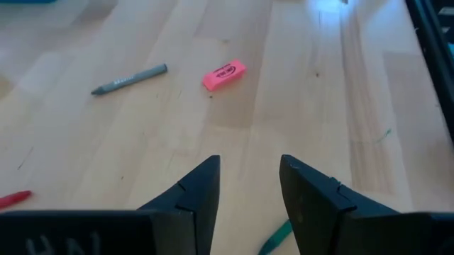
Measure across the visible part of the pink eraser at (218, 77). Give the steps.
Actual size ≈ 5.1 cm
Endpoints: (205, 85), (243, 65)
Size in the image = √((243 - 205)² + (85 - 65)²) = 43 px
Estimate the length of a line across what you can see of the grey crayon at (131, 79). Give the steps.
Actual size ≈ 9.0 cm
Endpoints: (91, 93), (167, 67)
Size in the image = √((167 - 91)² + (93 - 67)²) = 80 px
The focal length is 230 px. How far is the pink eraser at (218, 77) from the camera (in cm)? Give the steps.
Depth = focal length · actual size / size in the image = 230 · 5.1 / 43 = 27.3 cm
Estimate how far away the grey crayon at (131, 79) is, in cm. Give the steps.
Depth = focal length · actual size / size in the image = 230 · 9.0 / 80 = 25.9 cm
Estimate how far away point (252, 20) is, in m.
0.324
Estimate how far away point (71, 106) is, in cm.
25.4
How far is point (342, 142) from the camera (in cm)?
22.0
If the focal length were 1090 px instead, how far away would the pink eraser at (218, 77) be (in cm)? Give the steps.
Depth = focal length · actual size / size in the image = 1090 · 5.1 / 43 = 129.3 cm
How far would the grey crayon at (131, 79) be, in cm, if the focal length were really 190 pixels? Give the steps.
Depth = focal length · actual size / size in the image = 190 · 9.0 / 80 = 21.4 cm
